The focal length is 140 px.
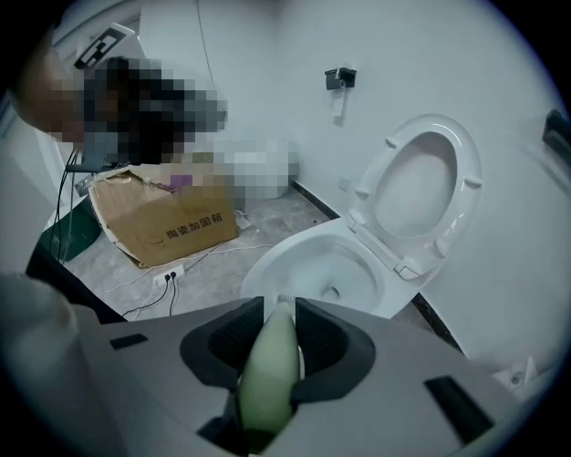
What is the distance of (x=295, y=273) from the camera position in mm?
483

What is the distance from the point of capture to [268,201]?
1434 millimetres

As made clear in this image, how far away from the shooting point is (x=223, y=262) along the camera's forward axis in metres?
0.830

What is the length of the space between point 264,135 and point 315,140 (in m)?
0.814

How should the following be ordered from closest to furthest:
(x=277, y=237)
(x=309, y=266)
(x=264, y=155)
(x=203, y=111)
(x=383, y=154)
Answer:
(x=203, y=111)
(x=383, y=154)
(x=309, y=266)
(x=277, y=237)
(x=264, y=155)

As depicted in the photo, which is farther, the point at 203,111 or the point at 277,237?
the point at 277,237

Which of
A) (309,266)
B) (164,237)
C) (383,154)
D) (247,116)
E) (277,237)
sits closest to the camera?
(383,154)

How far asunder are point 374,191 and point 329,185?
29.87 inches

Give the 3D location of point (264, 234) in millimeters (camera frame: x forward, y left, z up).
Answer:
(1043, 157, -49)

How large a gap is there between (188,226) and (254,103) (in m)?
1.565

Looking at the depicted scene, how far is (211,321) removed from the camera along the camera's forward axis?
0.061 m

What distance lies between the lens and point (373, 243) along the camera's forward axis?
1.339ft

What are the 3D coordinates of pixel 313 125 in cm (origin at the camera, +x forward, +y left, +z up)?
(103.2, -24.6, 89.8)

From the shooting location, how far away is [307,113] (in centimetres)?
102.7

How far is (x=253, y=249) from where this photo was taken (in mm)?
923

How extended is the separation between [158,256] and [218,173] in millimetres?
684

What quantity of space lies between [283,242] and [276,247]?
2.9cm

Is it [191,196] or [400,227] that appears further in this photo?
[191,196]

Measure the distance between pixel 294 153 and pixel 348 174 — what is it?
0.794 metres

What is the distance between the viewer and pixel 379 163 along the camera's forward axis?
365 mm

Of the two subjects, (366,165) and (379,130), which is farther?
(366,165)

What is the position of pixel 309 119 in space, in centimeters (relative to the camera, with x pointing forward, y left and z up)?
(104.4, -22.0, 97.1)

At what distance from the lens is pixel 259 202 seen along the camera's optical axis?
1404mm
